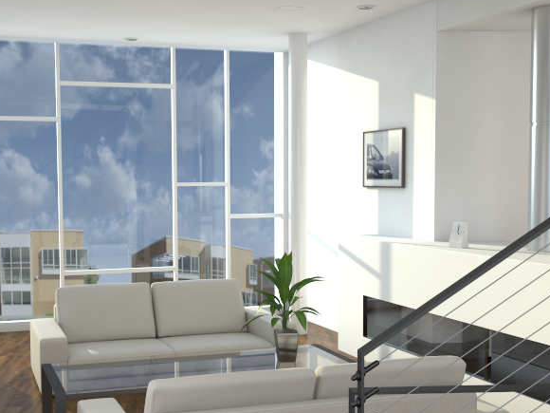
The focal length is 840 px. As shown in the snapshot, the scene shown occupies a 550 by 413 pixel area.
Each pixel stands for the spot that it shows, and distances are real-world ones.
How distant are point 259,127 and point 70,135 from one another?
1.72 metres

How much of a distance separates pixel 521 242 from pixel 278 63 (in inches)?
231

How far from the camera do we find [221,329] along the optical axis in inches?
222

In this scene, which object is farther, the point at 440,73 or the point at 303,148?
the point at 303,148

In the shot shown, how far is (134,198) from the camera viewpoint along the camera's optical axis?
7310 mm

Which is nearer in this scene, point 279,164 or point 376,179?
point 376,179

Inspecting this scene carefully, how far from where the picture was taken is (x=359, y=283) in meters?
5.88

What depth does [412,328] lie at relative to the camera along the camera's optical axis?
5.27 meters

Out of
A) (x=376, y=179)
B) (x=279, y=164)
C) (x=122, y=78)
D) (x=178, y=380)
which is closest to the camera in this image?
(x=178, y=380)

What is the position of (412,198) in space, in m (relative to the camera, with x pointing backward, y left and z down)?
(-5.81, -0.94, -0.05)

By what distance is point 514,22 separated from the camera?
526 centimetres

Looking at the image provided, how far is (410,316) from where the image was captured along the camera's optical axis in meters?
2.12

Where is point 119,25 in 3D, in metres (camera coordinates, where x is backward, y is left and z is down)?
(-6.25, 1.15, -1.34)

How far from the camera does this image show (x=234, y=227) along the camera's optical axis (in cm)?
767

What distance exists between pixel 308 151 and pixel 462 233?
8.30 ft

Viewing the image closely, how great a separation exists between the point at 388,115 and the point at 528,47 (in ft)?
3.42

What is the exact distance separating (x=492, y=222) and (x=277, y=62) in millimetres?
2949

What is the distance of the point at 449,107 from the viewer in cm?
556

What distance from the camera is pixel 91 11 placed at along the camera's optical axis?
18.8ft

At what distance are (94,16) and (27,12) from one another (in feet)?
1.50

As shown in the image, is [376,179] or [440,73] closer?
[440,73]

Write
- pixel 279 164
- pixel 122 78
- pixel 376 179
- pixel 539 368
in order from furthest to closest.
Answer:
1. pixel 279 164
2. pixel 122 78
3. pixel 376 179
4. pixel 539 368

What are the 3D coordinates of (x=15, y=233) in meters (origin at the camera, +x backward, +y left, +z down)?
(-6.93, 2.17, 0.22)
